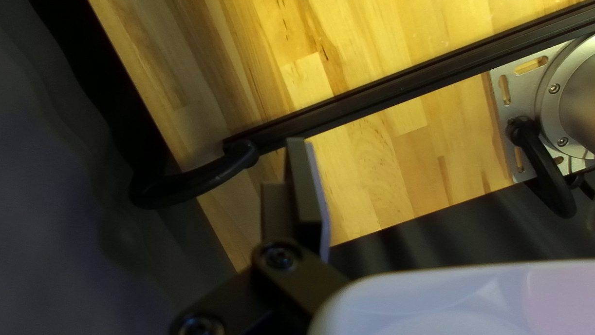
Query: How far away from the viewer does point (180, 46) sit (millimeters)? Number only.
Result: 419
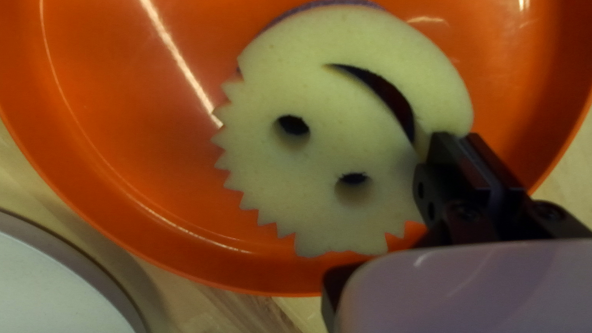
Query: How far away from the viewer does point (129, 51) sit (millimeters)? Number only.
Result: 184
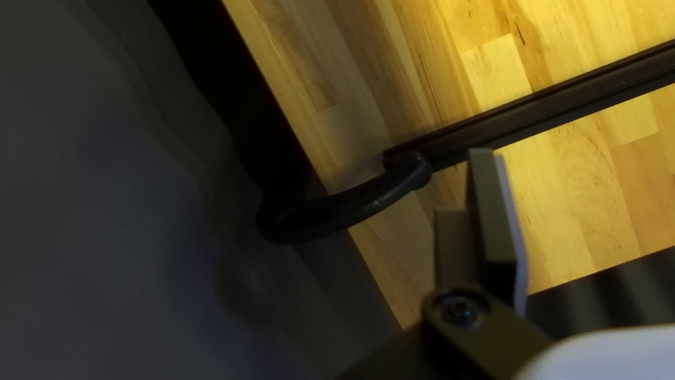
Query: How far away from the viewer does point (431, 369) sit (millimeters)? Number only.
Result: 100
